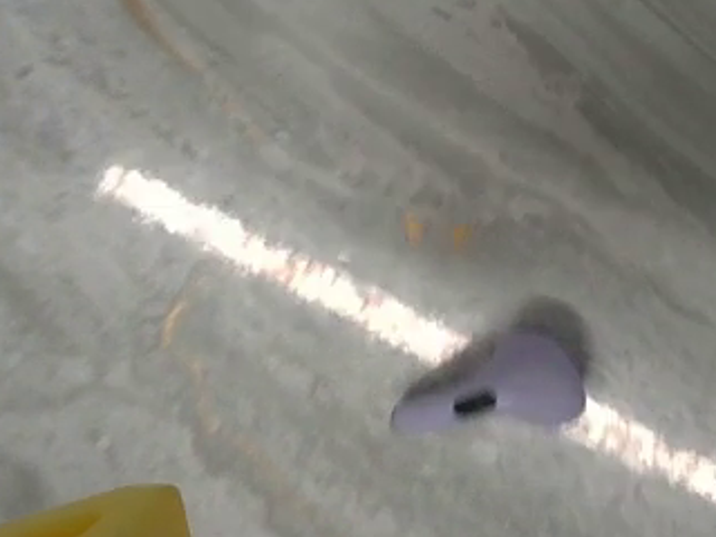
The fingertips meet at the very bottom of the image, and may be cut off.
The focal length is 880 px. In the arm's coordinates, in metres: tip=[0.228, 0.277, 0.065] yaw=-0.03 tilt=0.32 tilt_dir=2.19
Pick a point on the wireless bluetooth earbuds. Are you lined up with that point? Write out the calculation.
Wireless bluetooth earbuds: pixel (497, 383)
Going straight down, the gripper lands at: (537, 370)
Offset right in the picture ≈ -0.005 m
Offset up in the picture ≈ -0.001 m
Picture right, in the arm's axes = (cos(yaw), sin(yaw)) = (cos(-0.03), sin(-0.03)) = (1.000, -0.030)
Picture up, in the arm's axes = (-sin(yaw), cos(yaw)) = (0.030, 1.000)
Move = offset right × picture right + offset up × picture up = -0.005 × (1.000, -0.030) + (-0.001) × (0.030, 1.000) = (-0.005, -0.001) m
New position = tip + move = (0.228, 0.277) + (-0.005, -0.001) = (0.223, 0.276) m
Distance to move = √((-0.005)² + (-0.001)²) = 0.005 m
Lined up (within 0.02 m)? 0.005 < 0.02, so yes
